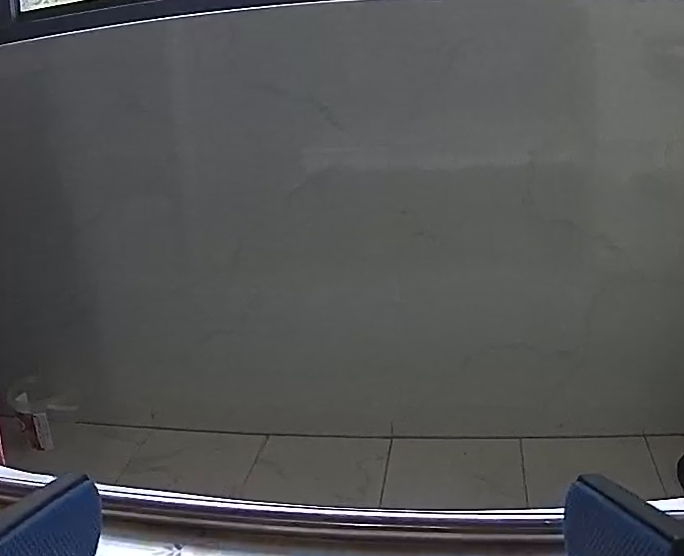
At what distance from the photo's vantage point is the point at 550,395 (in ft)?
5.266

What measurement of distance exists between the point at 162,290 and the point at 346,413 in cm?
50.5

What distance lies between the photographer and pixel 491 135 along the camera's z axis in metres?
1.457

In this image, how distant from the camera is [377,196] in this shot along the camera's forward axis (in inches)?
60.36

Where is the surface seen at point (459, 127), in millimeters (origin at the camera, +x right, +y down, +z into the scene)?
(234, -300, 1464)

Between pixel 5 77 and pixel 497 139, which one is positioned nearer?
pixel 497 139

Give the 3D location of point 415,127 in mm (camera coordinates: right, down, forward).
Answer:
(147, -301, 1477)

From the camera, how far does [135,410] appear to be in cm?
178.3

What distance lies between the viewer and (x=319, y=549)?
61.2cm

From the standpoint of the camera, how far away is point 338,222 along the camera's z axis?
5.125ft

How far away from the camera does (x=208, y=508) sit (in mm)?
638

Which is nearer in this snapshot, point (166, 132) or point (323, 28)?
point (323, 28)

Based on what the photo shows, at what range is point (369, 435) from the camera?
1707 mm

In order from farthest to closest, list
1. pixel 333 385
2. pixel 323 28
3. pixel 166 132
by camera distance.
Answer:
1. pixel 333 385
2. pixel 166 132
3. pixel 323 28

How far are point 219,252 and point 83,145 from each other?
0.398m

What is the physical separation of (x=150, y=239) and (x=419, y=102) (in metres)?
0.665

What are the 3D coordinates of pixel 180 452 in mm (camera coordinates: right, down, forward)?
(-376, 406, 1687)

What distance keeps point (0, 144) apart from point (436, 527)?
4.780 feet

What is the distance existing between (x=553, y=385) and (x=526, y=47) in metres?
0.726

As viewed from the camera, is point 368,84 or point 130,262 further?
point 130,262

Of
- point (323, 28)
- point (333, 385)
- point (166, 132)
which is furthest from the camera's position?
point (333, 385)

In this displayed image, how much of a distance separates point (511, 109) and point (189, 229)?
0.732 metres

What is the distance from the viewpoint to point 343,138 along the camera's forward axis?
1507 mm
